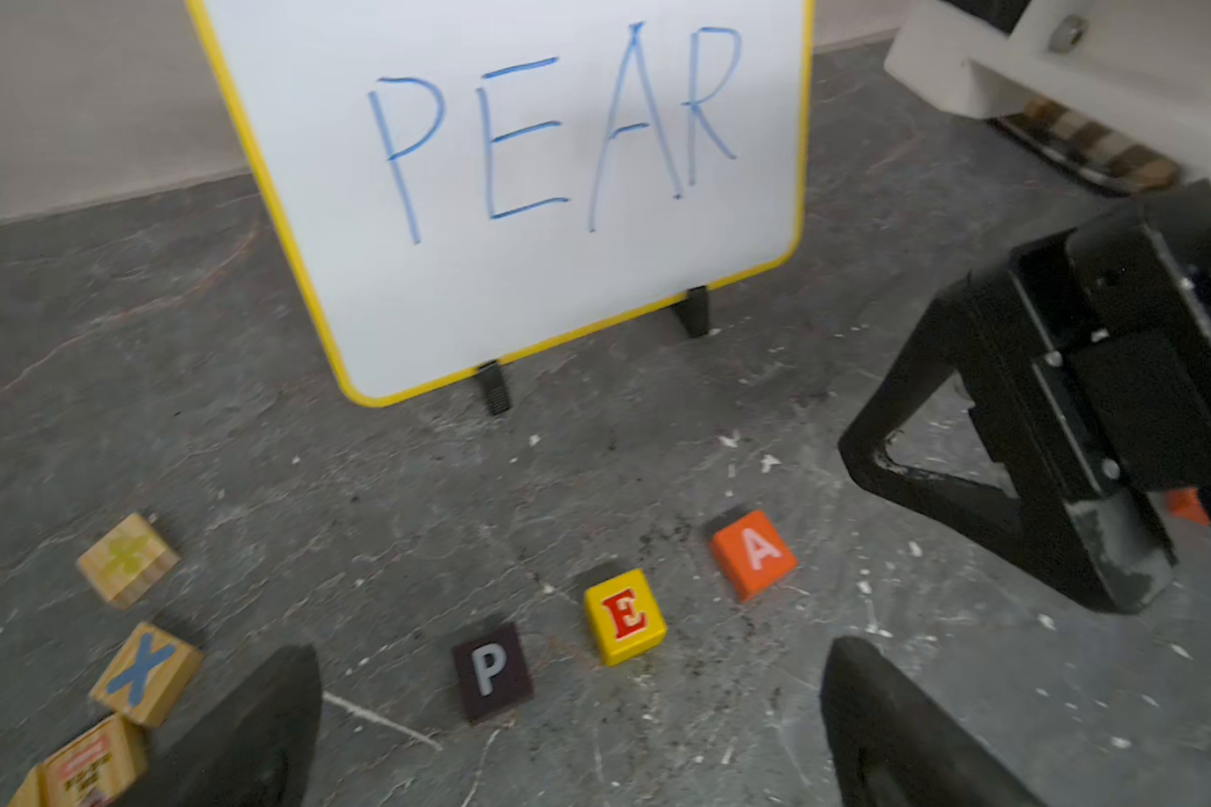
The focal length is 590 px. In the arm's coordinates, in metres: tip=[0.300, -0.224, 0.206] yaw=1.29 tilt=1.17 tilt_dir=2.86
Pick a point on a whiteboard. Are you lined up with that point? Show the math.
Whiteboard: pixel (512, 74)
Where the gripper would land if lowered vertically: (565, 804)
Error right in the image ~ -0.029 m
Error up in the image ~ 0.256 m
Image right, in the arm's axes = (cos(yaw), sin(yaw)) = (cos(1.29), sin(1.29)) = (0.277, 0.961)
Image up, in the arm's axes = (-sin(yaw), cos(yaw)) = (-0.961, 0.277)
Move = error right * image right + error up * image up = -0.029 * (0.277, 0.961) + 0.256 * (-0.961, 0.277) = (-0.254, 0.043) m
Target = tip + move = (0.300, -0.224) + (-0.254, 0.043) = (0.046, -0.181) m
Distance to move = sqrt((-0.254)**2 + 0.043**2) = 0.258 m
Lined up (within 0.02 m)? 0.258 >= 0.02, so no
